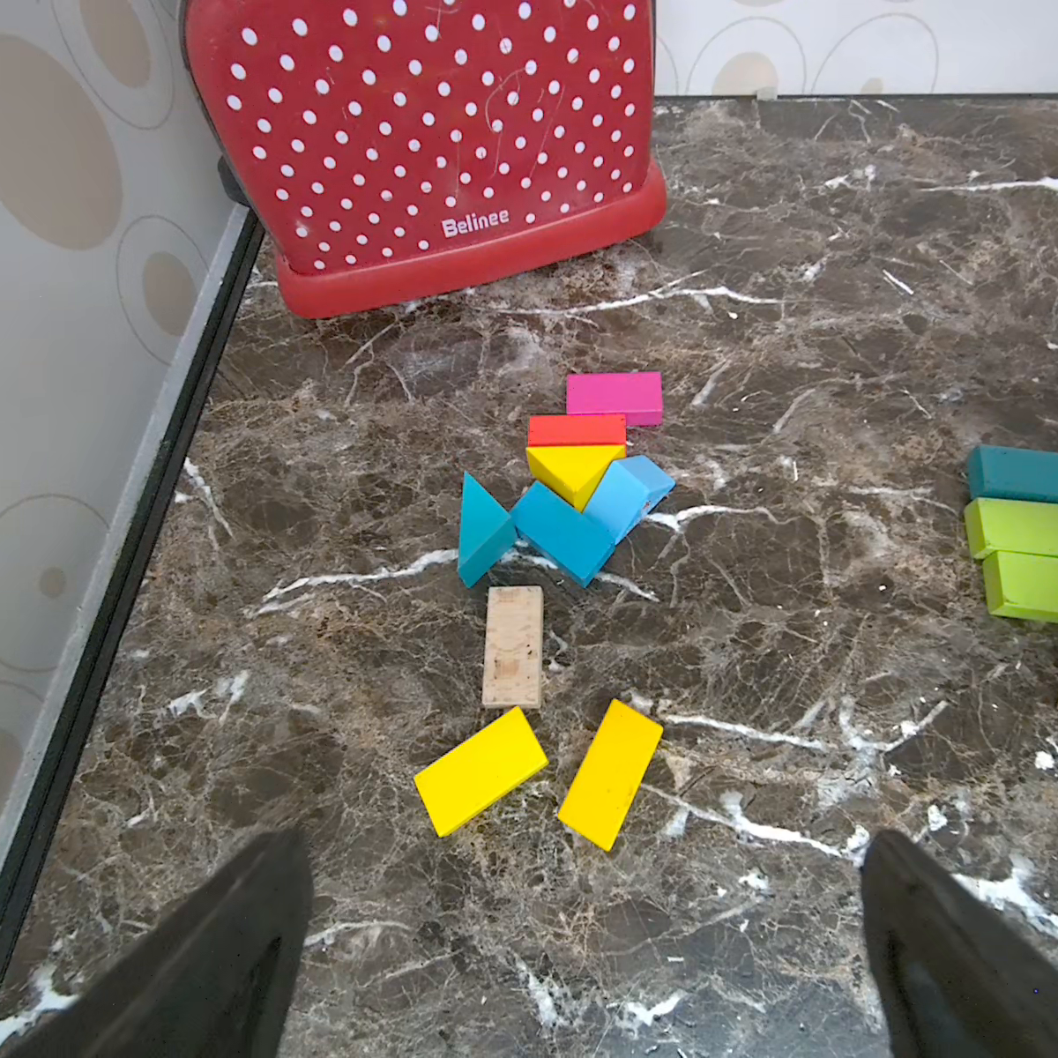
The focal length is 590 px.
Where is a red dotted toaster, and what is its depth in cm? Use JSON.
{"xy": [435, 138], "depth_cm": 33.3}
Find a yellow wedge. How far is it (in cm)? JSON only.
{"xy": [566, 471], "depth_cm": 33.7}
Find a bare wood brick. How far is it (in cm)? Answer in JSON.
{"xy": [514, 647], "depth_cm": 31.3}
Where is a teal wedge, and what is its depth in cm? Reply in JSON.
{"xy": [481, 532], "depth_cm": 32.4}
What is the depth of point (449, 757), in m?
0.293
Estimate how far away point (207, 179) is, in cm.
50.5
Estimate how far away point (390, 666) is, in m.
0.328
